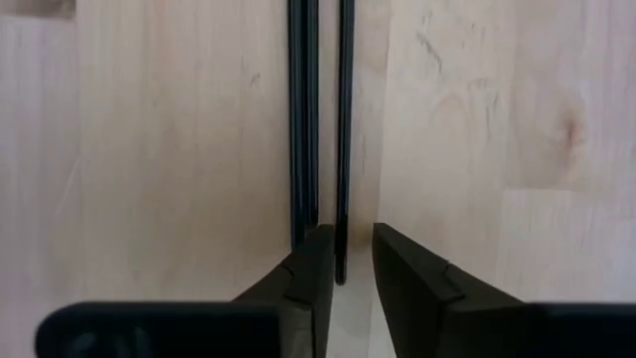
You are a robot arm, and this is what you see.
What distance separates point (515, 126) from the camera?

114 mm

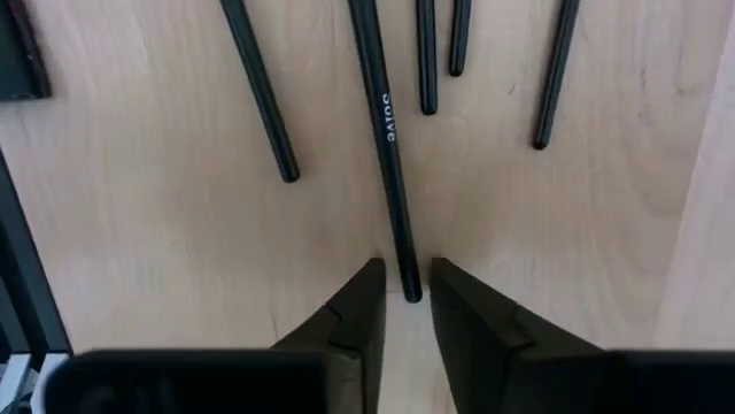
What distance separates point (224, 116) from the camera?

93 mm

